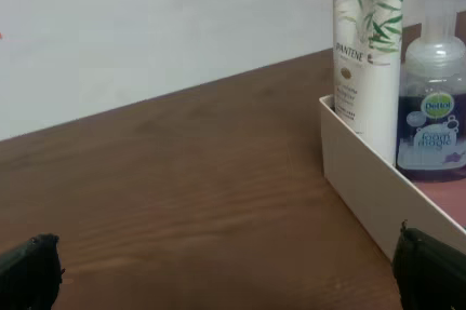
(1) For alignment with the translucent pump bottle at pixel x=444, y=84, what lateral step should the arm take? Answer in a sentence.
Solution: With respect to the gripper tips, the lateral displacement of the translucent pump bottle at pixel x=444, y=84 is 0.174 meters to the right.
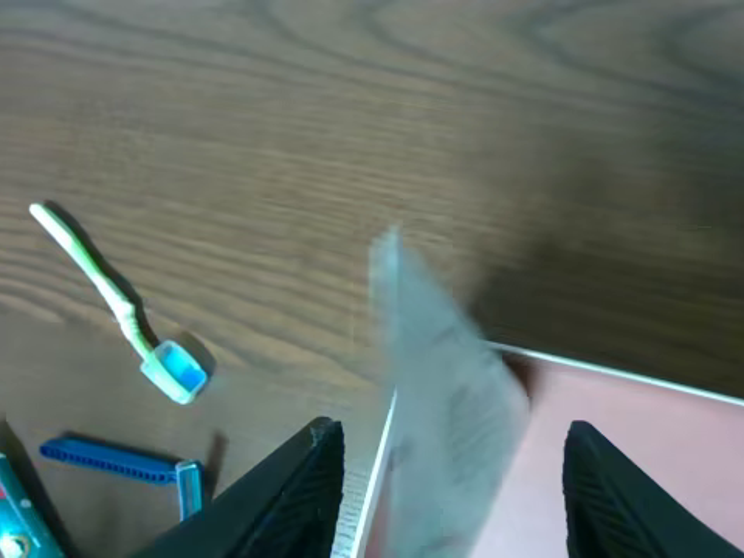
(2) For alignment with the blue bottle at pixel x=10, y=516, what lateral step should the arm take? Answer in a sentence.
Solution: With respect to the gripper tips, the lateral displacement of the blue bottle at pixel x=10, y=516 is 0.255 meters to the left.
